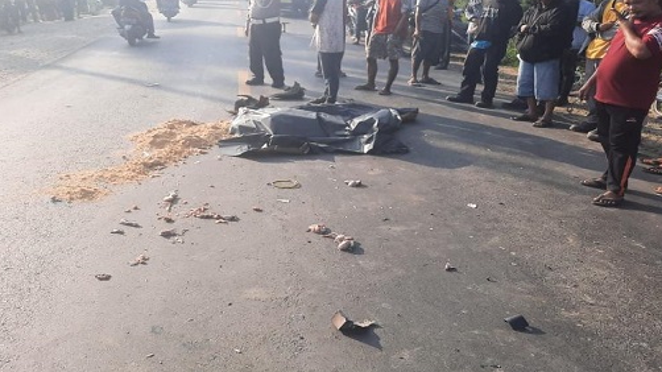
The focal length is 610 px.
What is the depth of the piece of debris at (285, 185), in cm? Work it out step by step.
Edge pixels: (270, 184), (300, 184)
True size: about 27.5 cm
Size in the image = 300 - 270 = 30 px
Distance = focal length * true size / size in the image = 610 * 27.5 / 30 = 559.2 cm
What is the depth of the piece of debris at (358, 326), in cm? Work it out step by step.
Edge pixels: (333, 314), (378, 327)
True size: about 24.5 cm
Size in the image = sqrt((378 - 333)^2 + (327 - 314)^2) = 47 px
Distance = focal length * true size / size in the image = 610 * 24.5 / 47 = 318.0 cm
